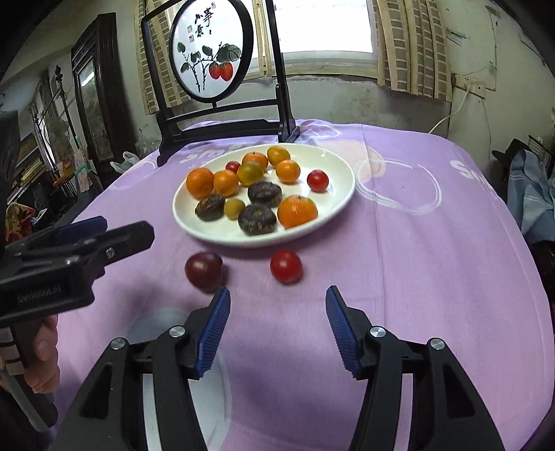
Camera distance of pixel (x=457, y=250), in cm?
around 18 cm
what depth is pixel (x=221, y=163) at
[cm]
around 36 cm
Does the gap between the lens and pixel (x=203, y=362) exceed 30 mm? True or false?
true
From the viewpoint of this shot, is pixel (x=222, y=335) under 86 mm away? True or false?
false
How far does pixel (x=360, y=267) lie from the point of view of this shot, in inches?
around 8 in
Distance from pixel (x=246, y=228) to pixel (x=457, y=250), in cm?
around 25 cm
